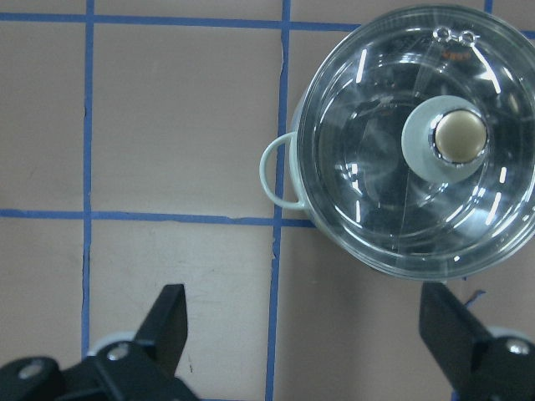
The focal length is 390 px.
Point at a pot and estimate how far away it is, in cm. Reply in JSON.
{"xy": [411, 137], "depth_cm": 31.2}
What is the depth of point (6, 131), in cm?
48.3
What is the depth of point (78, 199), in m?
0.49
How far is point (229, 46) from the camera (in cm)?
47.5
